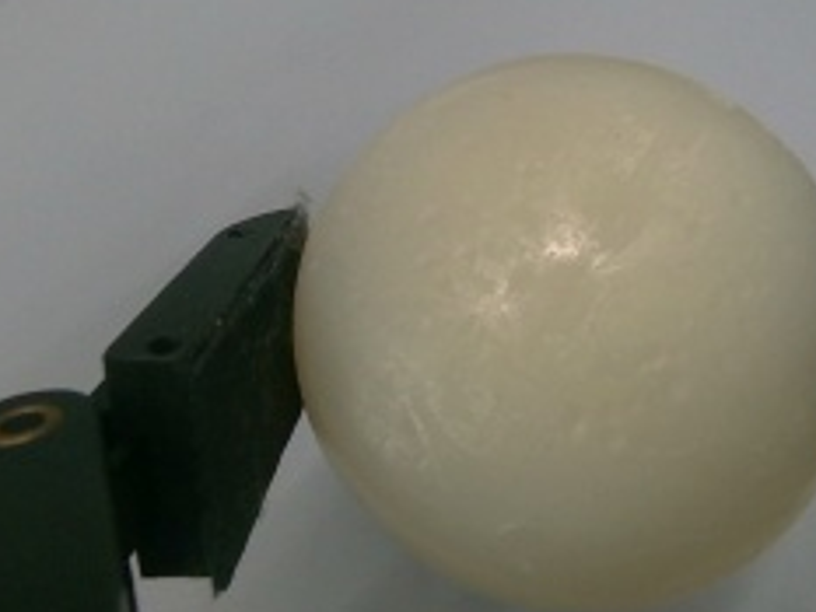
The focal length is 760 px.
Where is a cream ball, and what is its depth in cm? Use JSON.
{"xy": [579, 326], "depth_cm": 7.2}
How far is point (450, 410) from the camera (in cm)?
7.2
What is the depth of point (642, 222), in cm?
7.6
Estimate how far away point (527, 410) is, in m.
0.07
